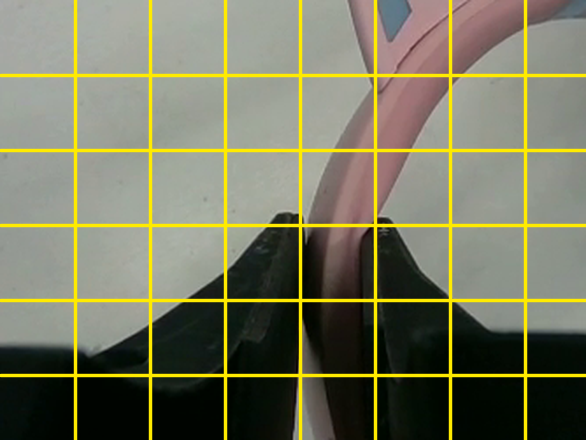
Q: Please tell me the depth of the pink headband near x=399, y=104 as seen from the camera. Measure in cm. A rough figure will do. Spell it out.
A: Thirteen centimetres.
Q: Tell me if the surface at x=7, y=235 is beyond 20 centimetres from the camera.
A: Yes.
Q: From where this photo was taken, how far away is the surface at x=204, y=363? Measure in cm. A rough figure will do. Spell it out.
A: Seven centimetres.
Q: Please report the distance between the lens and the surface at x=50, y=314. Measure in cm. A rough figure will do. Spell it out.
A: Thirty-four centimetres.
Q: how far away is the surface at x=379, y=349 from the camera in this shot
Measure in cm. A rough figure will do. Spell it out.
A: Eight centimetres.
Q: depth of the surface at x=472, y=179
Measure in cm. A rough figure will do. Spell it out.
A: Forty centimetres.
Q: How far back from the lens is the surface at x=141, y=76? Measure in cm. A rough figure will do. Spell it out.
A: Thirty-seven centimetres.
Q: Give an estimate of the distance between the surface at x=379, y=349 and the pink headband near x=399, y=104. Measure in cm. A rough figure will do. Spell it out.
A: Six centimetres.
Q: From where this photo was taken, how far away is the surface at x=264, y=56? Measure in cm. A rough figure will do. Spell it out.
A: Thirty-nine centimetres.
